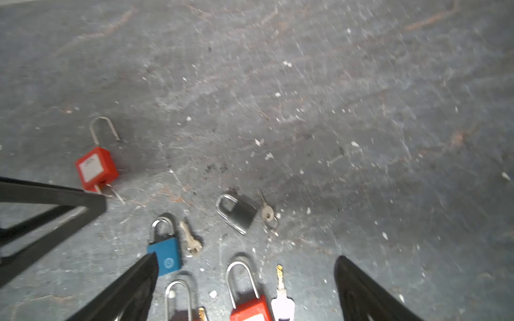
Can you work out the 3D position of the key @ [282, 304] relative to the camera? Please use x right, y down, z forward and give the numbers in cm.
[4.0, 14.7, 19.7]
